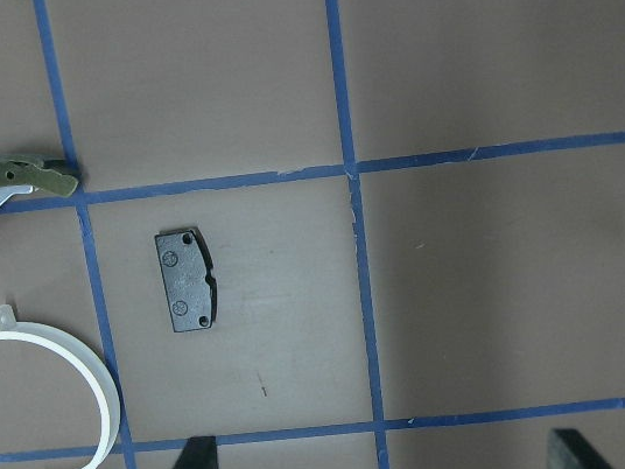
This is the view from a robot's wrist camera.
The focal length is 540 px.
**Question:** i need the depth for the surface at <194, 60>
[centimeters] Round it. Spell it out.
**Answer:** forty-six centimetres

**Question:** Distance between the surface at <253, 308> and the surface at <25, 421> please
[centimeters] Round it. Spell it out.
**Answer:** twenty-five centimetres

**Question:** how far away is the surface at <300, 393> from the camera in this shot
[centimeters] Round it. Spell it out.
**Answer:** fifty centimetres

**Question:** So how far away from us is the surface at <253, 308> in this picture? [centimeters] Round it. Spell it out.
**Answer:** forty-nine centimetres

**Question:** How much is the distance from the surface at <117, 83> to the surface at <380, 158>? [centimeters] Round it. Spell it out.
**Answer:** twenty-three centimetres

**Question:** So how far away from us is the surface at <117, 83> in this picture? [centimeters] Round it. Spell it out.
**Answer:** forty-seven centimetres

**Question:** dist the surface at <194, 60> to the surface at <225, 271>? [centimeters] Round it. Spell it out.
**Answer:** eighteen centimetres

